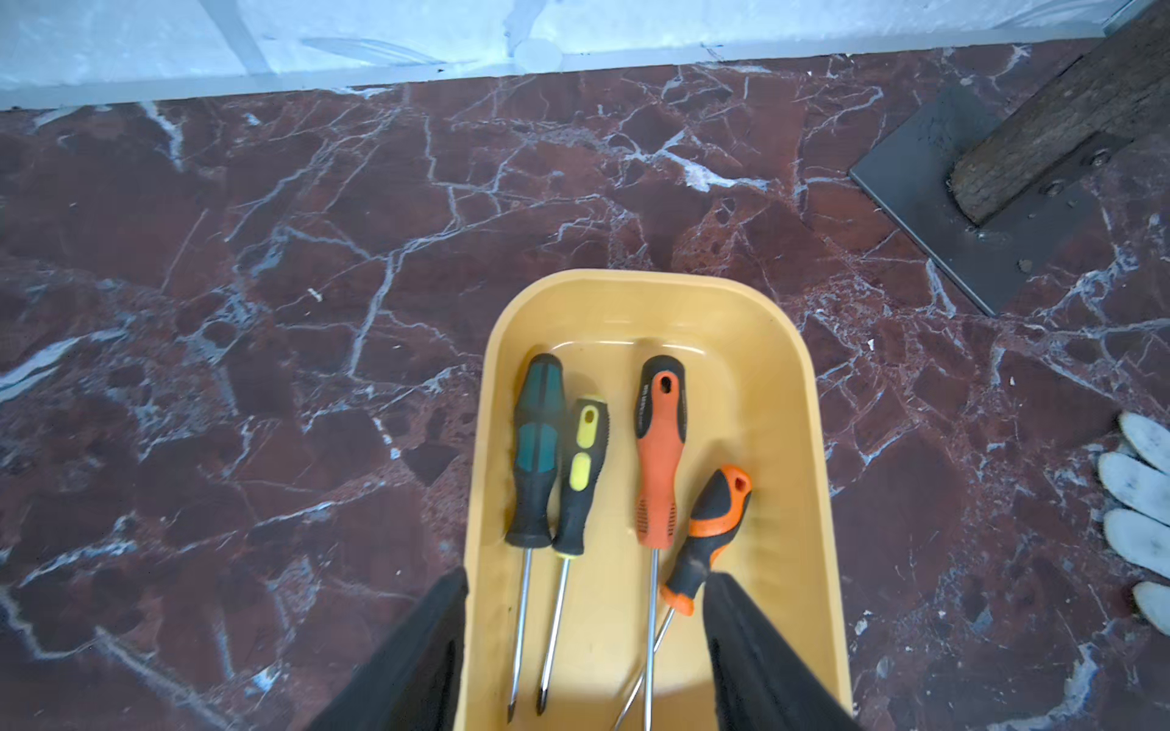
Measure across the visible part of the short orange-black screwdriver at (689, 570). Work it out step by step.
Physical span ~ 10.2 cm
Edges: (654, 641), (740, 469)
Span in pixels = sqrt((740 - 654)**2 + (641 - 469)**2) = 192 px
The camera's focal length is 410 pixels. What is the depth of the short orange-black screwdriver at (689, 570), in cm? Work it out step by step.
Distance from the camera = focal length * physical span / span in pixels = 410 * 10.2 / 192 = 21.8 cm
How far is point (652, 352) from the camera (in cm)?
26.8
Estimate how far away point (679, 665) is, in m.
0.225
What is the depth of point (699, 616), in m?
0.233
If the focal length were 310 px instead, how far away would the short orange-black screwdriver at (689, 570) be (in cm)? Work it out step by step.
Distance from the camera = focal length * physical span / span in pixels = 310 * 10.2 / 192 = 16.5 cm
